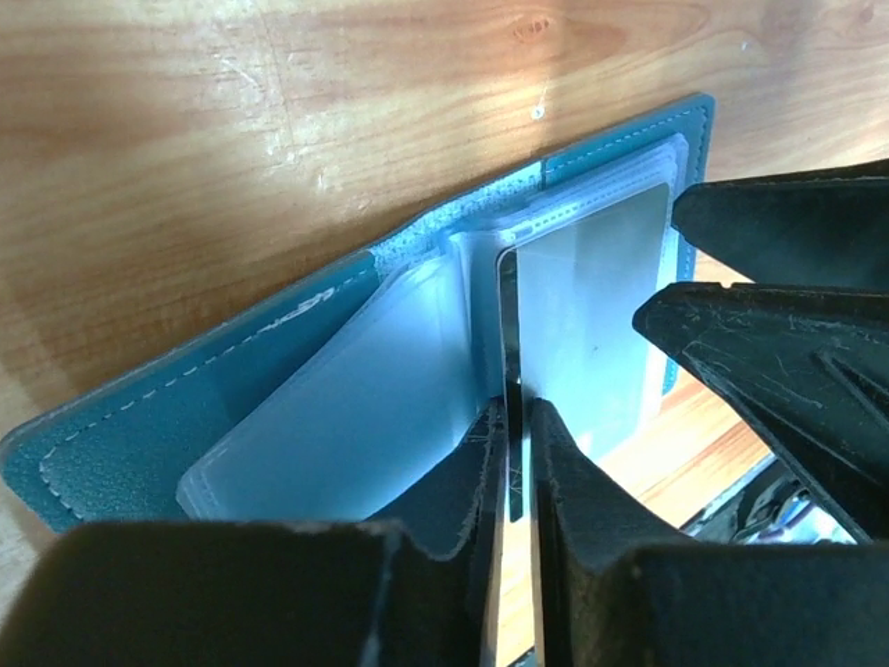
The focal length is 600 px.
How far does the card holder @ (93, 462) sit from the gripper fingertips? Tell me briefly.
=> Distance from the claw tips to the card holder @ (93, 462) is estimated at 8.7 centimeters.
